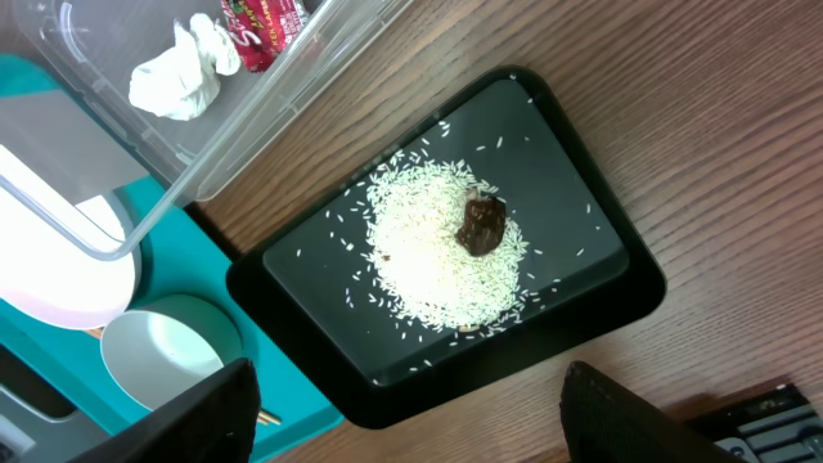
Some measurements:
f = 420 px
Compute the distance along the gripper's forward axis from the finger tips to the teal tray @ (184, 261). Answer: 0.250 m
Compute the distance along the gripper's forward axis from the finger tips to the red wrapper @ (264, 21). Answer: 0.213 m
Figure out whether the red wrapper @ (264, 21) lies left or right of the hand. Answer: left
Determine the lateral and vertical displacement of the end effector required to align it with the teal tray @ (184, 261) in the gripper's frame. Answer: left by 0.199 m and down by 0.107 m
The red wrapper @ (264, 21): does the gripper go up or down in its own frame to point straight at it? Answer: up
